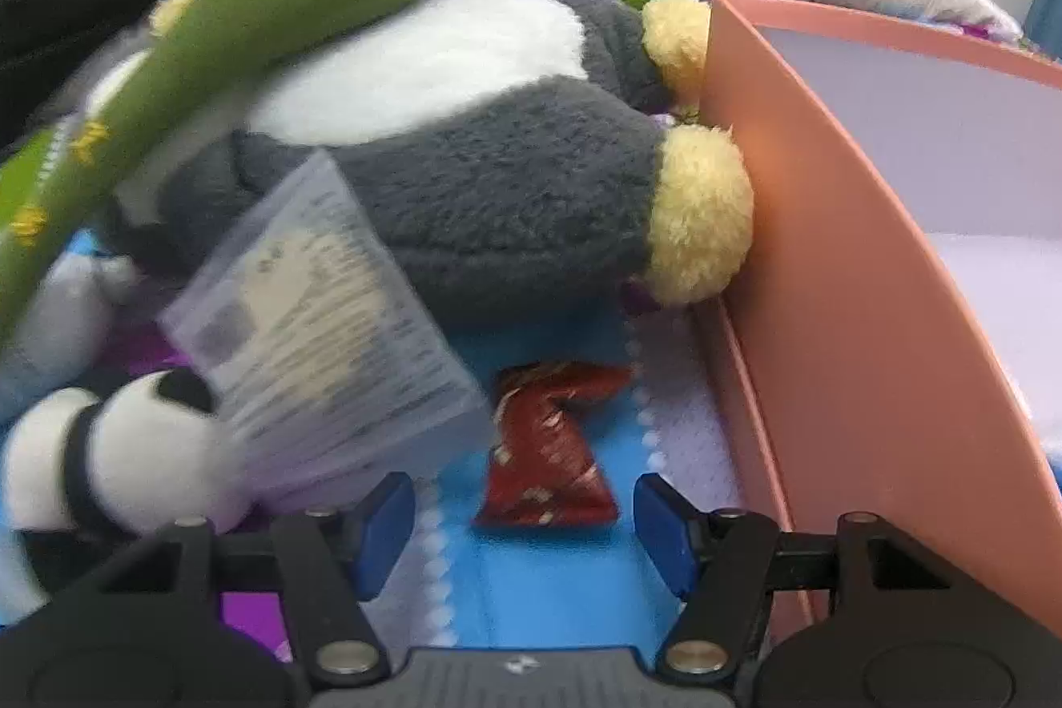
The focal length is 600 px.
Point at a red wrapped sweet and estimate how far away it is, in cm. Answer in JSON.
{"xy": [551, 446], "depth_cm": 17.9}
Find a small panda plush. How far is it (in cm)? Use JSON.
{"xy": [113, 456], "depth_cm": 14.3}
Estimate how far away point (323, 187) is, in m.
0.165
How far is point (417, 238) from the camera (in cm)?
16.4
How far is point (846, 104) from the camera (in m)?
0.212
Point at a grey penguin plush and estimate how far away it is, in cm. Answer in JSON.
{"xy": [481, 201], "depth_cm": 15.8}
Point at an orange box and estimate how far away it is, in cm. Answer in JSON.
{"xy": [834, 296], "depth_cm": 13.0}
